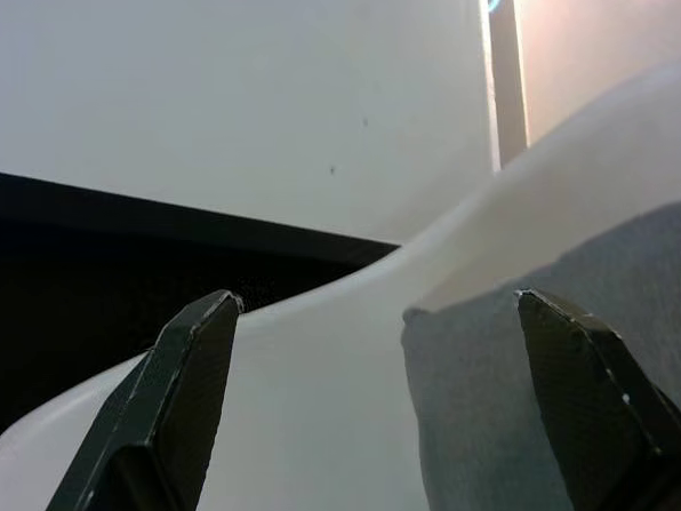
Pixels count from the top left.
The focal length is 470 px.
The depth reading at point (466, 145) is 81.3 centimetres.
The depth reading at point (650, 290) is 23.3 centimetres.
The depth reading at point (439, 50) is 81.0 centimetres.
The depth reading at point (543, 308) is 9.8 centimetres.
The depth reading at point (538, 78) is 83.9 centimetres.
